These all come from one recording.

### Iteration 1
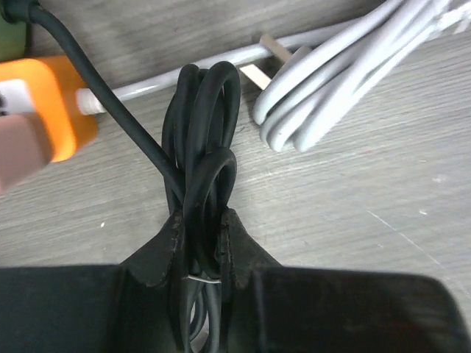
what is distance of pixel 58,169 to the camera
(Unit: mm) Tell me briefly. 183 millimetres, roughly.
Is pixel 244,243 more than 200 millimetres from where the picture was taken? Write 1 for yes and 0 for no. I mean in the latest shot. 0
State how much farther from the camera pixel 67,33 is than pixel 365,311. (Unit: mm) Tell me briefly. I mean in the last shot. It's 98 millimetres farther away.

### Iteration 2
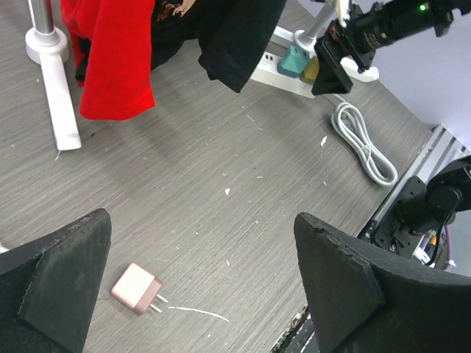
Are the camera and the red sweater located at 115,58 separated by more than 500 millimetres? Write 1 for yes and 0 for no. 0
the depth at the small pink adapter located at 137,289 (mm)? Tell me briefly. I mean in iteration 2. It's roughly 346 millimetres from the lens.
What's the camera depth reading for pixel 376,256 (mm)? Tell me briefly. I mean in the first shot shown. Approximately 221 millimetres.
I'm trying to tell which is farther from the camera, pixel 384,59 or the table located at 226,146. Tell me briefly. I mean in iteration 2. I'd go with pixel 384,59.
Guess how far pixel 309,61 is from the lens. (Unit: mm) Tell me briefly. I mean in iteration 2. I'd estimate 584 millimetres.
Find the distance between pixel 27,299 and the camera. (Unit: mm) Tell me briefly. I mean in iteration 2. It's roughly 73 millimetres from the lens.
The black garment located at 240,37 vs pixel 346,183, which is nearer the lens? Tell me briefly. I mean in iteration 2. Looks like the black garment located at 240,37.
